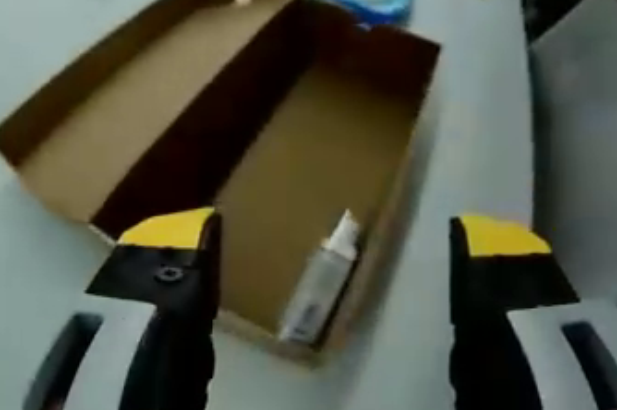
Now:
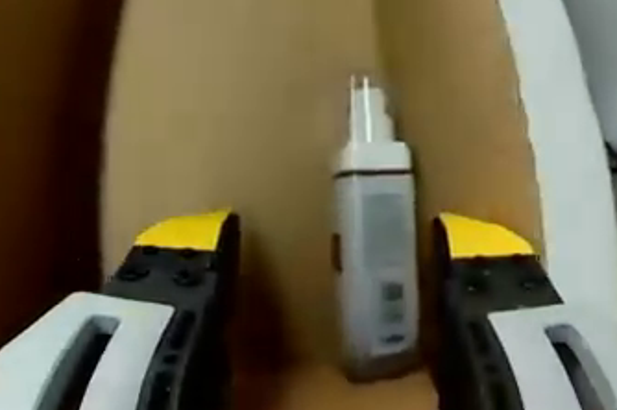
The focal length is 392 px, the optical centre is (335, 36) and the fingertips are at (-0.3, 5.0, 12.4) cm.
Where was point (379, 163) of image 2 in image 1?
[339, 251]
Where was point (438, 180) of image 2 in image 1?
[362, 269]
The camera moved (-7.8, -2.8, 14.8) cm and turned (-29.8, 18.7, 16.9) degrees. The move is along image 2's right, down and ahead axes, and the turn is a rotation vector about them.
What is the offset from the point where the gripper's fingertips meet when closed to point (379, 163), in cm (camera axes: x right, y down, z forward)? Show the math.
Same point in image 1: (339, 251)
Lens distortion: too large to triangulate
Estimated depth ≈ 13.7 cm
Right of the camera ≈ 1.6 cm
Down from the camera ≈ 4.6 cm
From the fingertips = (right, down, depth) - fingertips = (1.6, 4.6, 13.7) - (-0.3, 5.0, 12.4) = (1.9, -0.4, 1.3) cm
If I closed now, would that point be between the fingertips? maybe
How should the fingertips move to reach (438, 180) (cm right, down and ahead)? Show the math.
Same point in image 1: (362, 269)
Lens distortion: too large to triangulate
Estimated depth ≈ 13.2 cm
Right of the camera ≈ 3.7 cm
Down from the camera ≈ 5.2 cm
From the fingertips = (right, down, depth) - fingertips = (3.7, 5.2, 13.2) - (-0.3, 5.0, 12.4) = (4.0, 0.2, 0.8) cm
If I closed now, would that point be between the fingertips? maybe
